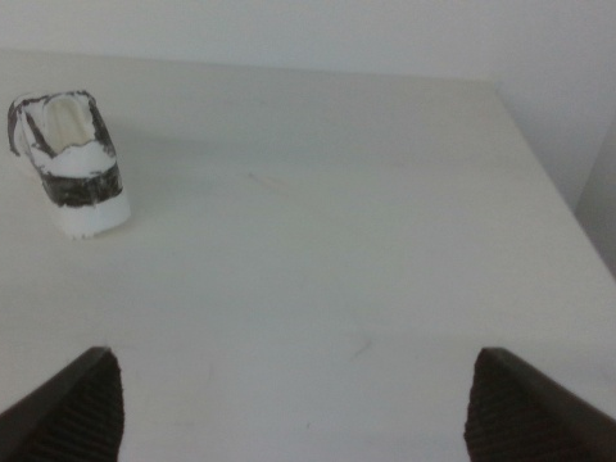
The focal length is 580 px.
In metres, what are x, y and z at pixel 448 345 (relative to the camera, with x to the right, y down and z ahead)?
(0.075, 0.062, 0.319)

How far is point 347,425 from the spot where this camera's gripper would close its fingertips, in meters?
0.163

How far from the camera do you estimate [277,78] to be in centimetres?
60.5

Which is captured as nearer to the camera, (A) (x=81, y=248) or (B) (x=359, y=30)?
(A) (x=81, y=248)

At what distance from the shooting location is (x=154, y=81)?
1.880 feet

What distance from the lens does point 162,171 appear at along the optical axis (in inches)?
16.95

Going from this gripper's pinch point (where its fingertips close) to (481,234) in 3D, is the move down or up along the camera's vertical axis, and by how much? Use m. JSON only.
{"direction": "up", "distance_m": 0.030}

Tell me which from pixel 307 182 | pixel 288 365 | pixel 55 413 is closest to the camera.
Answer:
pixel 55 413

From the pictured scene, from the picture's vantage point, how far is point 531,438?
0.321 feet

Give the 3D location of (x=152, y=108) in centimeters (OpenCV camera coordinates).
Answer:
(-14.2, -11.2, 52.1)

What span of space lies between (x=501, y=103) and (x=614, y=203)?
0.162 m

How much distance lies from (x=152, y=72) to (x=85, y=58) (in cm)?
8.2

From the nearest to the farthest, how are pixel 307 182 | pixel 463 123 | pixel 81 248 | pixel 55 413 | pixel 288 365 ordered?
pixel 55 413, pixel 288 365, pixel 81 248, pixel 307 182, pixel 463 123

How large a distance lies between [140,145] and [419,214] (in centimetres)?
22.6

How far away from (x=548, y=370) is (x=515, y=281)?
0.232ft

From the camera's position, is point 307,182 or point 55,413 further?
point 307,182

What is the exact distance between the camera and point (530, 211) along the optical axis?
44.1 centimetres

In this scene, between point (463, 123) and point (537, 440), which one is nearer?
point (537, 440)

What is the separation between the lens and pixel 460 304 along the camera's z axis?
34.7 centimetres

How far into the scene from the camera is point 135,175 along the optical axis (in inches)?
16.69

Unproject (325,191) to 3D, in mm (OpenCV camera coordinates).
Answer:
(13, -29, 430)

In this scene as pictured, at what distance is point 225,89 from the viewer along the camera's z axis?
571 millimetres

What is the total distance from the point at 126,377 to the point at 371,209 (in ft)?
0.697

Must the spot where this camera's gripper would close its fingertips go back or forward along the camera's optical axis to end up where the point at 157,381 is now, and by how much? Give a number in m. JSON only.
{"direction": "forward", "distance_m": 0.157}

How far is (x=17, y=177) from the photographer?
407 millimetres

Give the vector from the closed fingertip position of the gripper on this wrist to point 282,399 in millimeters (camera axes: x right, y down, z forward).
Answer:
(-9, 48, 158)

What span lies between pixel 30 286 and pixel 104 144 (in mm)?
93
